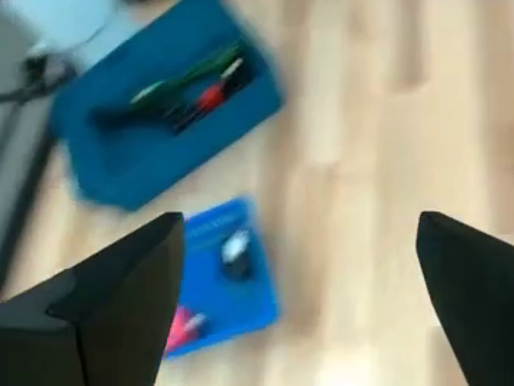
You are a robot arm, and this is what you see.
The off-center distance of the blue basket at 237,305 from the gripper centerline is 3.4 cm to the left.
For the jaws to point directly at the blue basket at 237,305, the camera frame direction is down.
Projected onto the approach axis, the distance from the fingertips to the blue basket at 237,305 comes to 26.5 cm.
